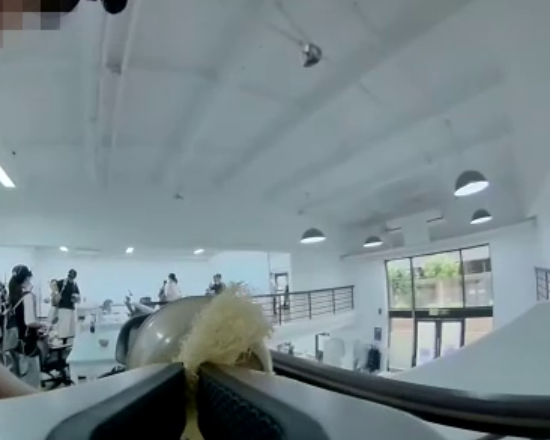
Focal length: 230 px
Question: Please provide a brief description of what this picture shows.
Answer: A gripper's dark-padded jaws and a pale, shaggy, fibrous item appear in the foreground of a bright white room with people, pendant lamps, a dark railing and tall windows in the background.

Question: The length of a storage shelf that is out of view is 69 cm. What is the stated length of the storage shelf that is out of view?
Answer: 69 cm

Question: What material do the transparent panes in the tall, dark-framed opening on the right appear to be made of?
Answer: Glass

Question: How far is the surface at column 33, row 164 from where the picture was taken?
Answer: 2.34 metres.

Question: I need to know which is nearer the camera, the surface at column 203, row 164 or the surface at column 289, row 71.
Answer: The surface at column 289, row 71.

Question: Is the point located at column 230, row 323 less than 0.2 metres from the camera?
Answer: Yes.

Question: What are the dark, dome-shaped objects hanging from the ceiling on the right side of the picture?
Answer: Lamps

